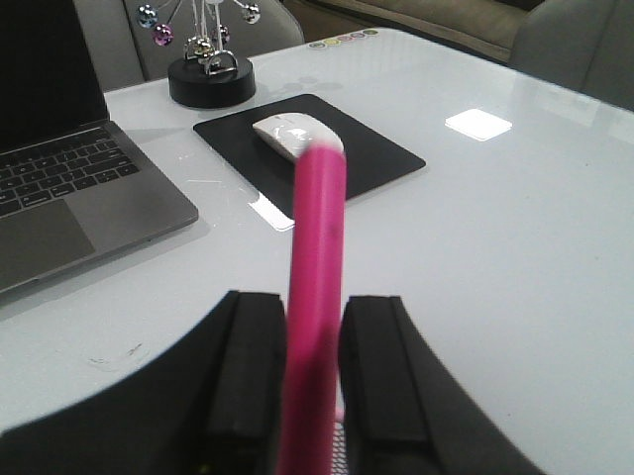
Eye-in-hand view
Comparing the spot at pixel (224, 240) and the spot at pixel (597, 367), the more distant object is the spot at pixel (224, 240).
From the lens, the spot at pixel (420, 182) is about 46.3 cm away.
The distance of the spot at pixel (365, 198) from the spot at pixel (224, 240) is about 13.3 cm.
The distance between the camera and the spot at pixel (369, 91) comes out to 63.0 cm.
